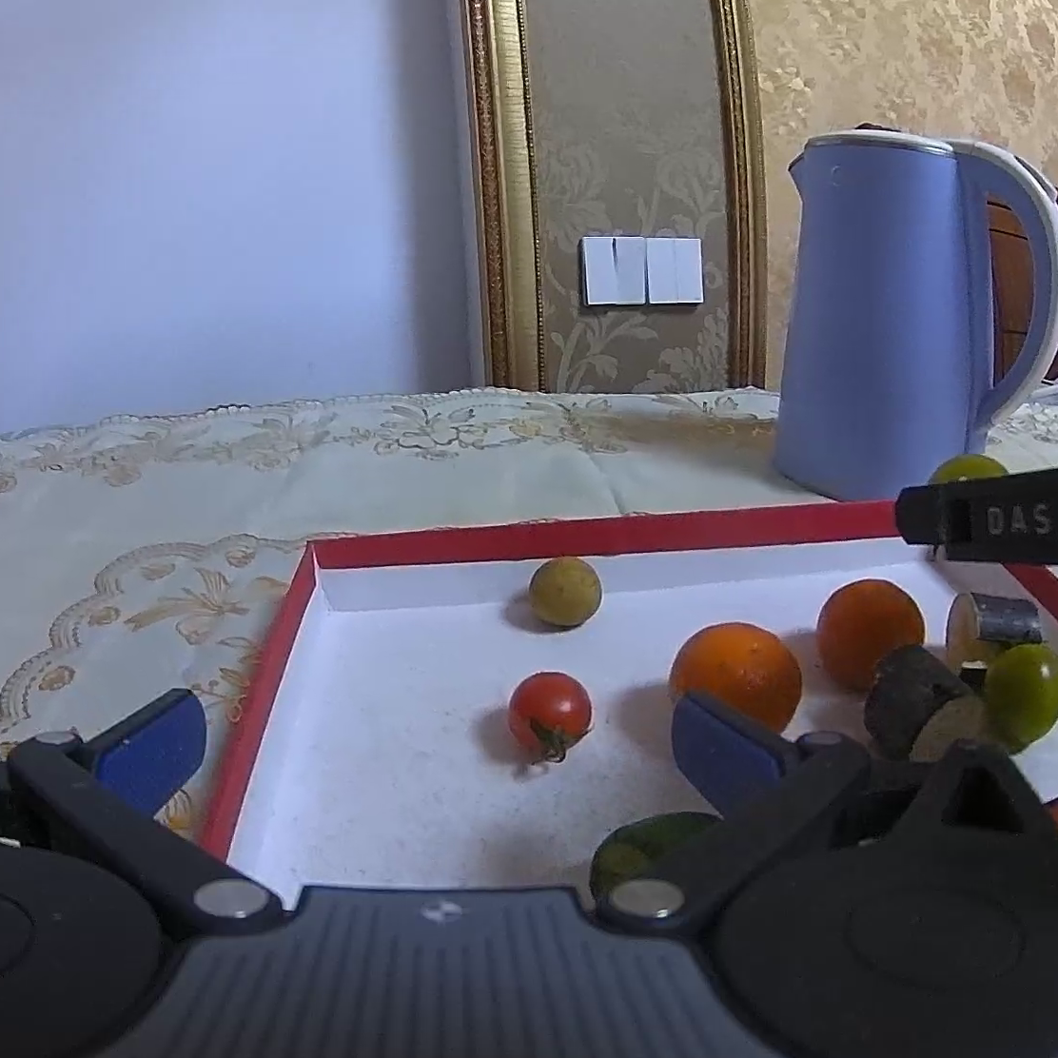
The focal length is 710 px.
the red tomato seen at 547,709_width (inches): 1.0
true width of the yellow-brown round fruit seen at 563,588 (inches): 1.1
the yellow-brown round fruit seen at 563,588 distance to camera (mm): 278
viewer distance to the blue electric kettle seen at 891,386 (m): 0.351
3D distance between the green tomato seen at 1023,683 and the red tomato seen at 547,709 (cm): 16.9
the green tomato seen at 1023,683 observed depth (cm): 17.6
